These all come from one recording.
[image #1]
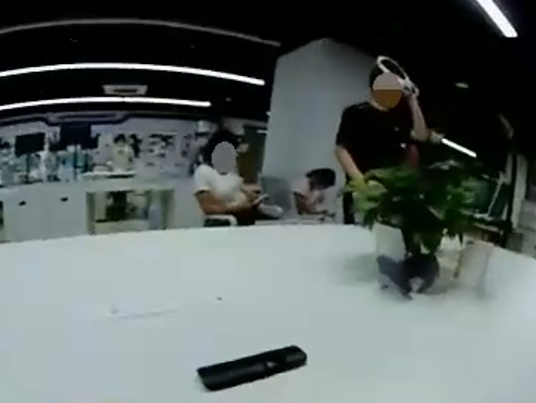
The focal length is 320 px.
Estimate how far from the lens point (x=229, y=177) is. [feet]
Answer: 6.5 feet
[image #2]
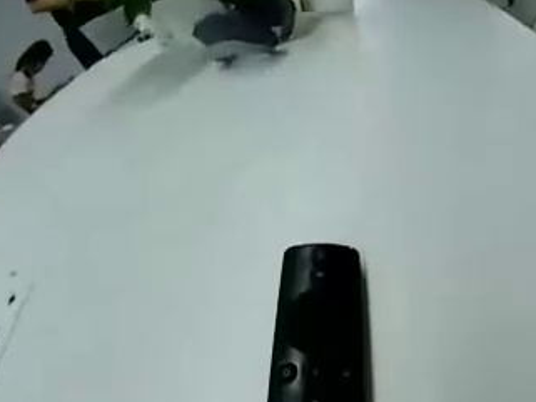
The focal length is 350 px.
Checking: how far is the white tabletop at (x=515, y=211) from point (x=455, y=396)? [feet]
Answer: 0.4 feet
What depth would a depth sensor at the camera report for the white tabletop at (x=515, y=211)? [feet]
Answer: 0.6 feet
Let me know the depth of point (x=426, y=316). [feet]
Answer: 0.5 feet
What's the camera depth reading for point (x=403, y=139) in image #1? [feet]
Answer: 5.7 feet
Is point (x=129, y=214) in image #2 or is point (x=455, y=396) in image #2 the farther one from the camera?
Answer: Point (x=129, y=214) in image #2
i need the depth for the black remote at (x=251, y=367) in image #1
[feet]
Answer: 1.2 feet
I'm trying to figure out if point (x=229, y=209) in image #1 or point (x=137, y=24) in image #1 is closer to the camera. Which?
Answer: Point (x=229, y=209) in image #1
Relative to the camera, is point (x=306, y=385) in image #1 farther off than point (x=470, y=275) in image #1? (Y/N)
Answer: N
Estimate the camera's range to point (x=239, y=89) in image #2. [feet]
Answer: 1.3 feet
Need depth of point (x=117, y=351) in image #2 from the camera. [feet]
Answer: 0.6 feet
